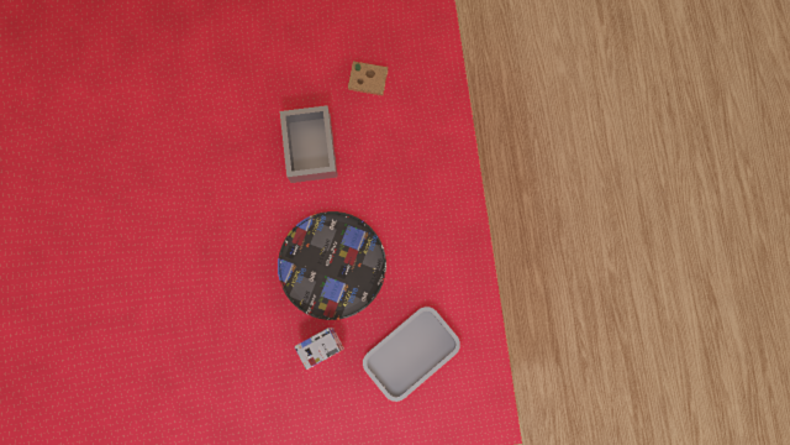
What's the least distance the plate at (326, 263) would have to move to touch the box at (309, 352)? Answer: 12 millimeters.
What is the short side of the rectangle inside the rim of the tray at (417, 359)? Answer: 80 millimeters.
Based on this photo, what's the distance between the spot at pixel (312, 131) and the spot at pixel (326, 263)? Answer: 229 millimeters.
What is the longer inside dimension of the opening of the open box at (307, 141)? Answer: 95 millimeters.
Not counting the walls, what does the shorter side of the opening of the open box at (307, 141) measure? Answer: 63 millimeters.
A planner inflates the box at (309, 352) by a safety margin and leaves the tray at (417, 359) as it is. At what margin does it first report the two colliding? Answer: 36 millimeters.
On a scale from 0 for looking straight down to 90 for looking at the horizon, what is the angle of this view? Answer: 8 degrees.
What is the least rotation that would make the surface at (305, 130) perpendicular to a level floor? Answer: 90 degrees.
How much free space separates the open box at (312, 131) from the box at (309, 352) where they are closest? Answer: 253 millimeters.
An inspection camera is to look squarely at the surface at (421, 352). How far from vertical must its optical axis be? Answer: 0 degrees.
